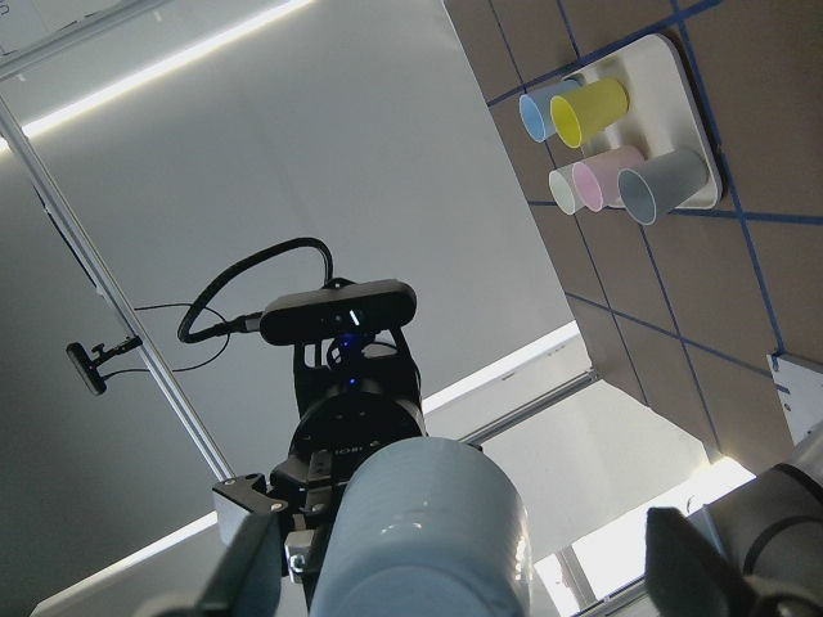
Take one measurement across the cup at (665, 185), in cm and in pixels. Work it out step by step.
True size: about 6.4 cm
Edge pixels: (654, 158), (674, 207)
Size in pixels = sqrt((674 - 654)^2 + (207 - 158)^2) = 53 px
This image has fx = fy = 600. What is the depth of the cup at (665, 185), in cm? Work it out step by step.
Distance from the camera = focal length * true size / size in pixels = 600 * 6.4 / 53 = 72.5 cm
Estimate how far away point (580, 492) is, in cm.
261.5
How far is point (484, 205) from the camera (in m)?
2.293
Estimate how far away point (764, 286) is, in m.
0.741
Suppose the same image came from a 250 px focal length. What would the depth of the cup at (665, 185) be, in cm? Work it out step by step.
Distance from the camera = focal length * true size / size in pixels = 250 * 6.4 / 53 = 30.2 cm
